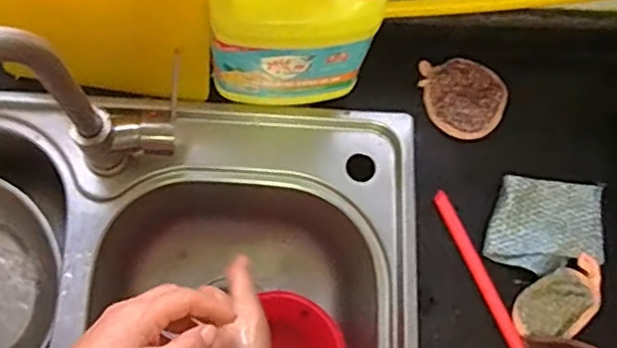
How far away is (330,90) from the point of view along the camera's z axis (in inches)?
25.84

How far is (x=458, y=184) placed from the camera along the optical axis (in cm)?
68.9

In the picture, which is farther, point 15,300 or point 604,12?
point 15,300

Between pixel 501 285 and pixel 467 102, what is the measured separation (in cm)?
19.2

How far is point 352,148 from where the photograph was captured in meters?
0.699

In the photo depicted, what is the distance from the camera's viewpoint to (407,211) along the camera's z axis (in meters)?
0.664

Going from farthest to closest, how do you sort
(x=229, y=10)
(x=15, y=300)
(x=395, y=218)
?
(x=15, y=300), (x=395, y=218), (x=229, y=10)

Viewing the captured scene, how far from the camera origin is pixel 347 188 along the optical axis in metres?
0.681

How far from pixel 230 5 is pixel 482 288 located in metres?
0.366

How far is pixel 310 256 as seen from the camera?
0.792m

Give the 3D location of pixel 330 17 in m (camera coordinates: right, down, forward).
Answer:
(0.017, -0.129, 0.530)

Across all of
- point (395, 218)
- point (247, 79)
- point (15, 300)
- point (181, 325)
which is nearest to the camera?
point (181, 325)

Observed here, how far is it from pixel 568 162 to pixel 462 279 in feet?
0.665

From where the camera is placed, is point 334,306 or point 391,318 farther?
point 334,306

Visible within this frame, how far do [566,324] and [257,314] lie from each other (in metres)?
0.311

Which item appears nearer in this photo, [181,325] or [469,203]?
[181,325]

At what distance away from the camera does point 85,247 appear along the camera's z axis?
2.068 ft

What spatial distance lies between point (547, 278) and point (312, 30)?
0.335m

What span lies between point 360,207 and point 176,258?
249mm

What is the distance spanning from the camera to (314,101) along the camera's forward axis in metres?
0.672

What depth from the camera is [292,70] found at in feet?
1.928

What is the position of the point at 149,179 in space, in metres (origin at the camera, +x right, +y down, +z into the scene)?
(-0.169, 0.006, 0.659)

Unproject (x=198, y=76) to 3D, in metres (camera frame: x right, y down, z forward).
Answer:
(-0.114, -0.101, 0.645)
